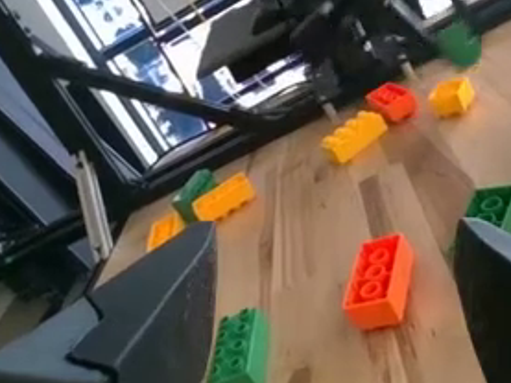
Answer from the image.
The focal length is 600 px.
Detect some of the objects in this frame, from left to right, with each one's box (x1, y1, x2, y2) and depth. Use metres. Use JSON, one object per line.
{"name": "green toy brick", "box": [172, 169, 218, 225], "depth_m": 0.708}
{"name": "yellow toy brick", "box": [194, 173, 256, 223], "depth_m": 0.645}
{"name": "yellow toy brick", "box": [321, 110, 387, 164], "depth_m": 0.608}
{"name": "orange toy brick", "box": [343, 234, 415, 330], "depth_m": 0.367}
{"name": "yellow toy brick", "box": [428, 77, 474, 118], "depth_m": 0.573}

